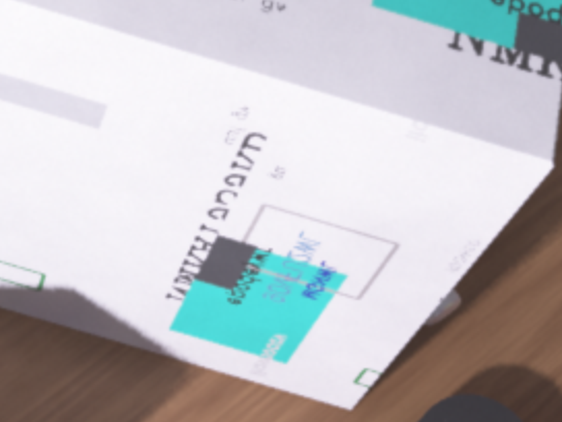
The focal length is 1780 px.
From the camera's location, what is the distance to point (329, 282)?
1.901 feet

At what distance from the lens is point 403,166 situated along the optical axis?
1.683ft

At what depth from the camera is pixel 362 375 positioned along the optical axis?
633mm

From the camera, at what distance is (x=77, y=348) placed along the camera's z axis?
2.107 ft

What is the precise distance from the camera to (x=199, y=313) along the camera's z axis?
0.616 metres

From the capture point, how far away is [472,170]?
1.669 feet
